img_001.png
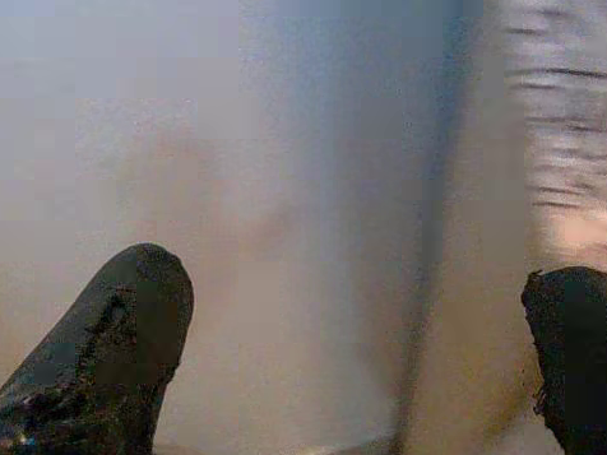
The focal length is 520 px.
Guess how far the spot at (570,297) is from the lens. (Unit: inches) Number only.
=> 3.4
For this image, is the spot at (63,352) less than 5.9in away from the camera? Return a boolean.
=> true
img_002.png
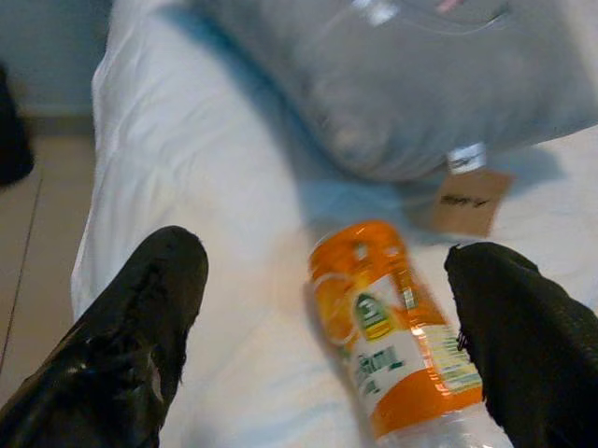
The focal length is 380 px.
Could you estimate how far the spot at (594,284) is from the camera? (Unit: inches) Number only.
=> 11.2
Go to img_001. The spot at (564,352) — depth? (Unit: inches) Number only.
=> 3.4
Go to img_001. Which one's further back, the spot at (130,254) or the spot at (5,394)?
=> spot at (130,254)
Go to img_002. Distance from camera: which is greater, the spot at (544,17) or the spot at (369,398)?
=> spot at (544,17)
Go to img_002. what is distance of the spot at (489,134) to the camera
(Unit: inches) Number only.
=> 10.0
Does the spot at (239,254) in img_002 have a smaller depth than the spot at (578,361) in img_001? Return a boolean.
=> false
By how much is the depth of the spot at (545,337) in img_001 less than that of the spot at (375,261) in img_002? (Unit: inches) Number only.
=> 3.9
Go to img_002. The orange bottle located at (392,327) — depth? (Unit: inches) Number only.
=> 6.8
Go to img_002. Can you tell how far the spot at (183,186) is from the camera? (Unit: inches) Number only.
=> 11.2
